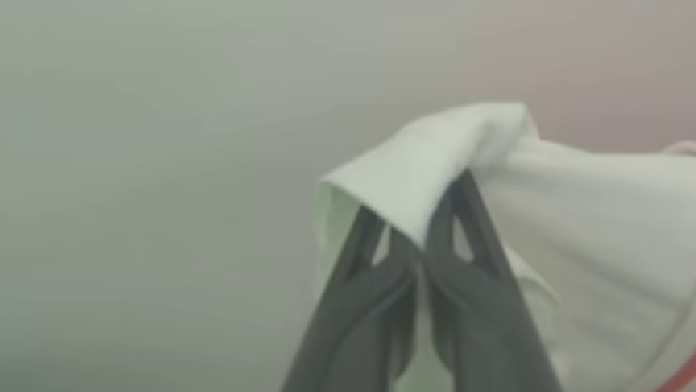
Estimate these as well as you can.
Query: what is distance of pixel (600, 131) to the camera
Roughly is fine. Say it as you would aloud.
Result: twenty-three centimetres
Query: Depth estimate for pixel (214, 155), please. Roughly is fine. Say it as you would aloud.
Result: twenty-six centimetres
Query: How far is pixel (600, 131) located from pixel (214, 155)? Roughly is fine. Say it as you would aloud.
Result: fifteen centimetres
Query: Work out how far pixel (638, 33) is from the camera's viewpoint. Roughly is fine. Say it as you would aloud.
Result: twenty-one centimetres
Query: Of pixel (207, 256) and pixel (110, 48), which has the smaller depth?
Result: pixel (110, 48)
Query: what depth is pixel (293, 16) at
Roughly is fine. Say it as you would aloud.
Result: twenty-two centimetres
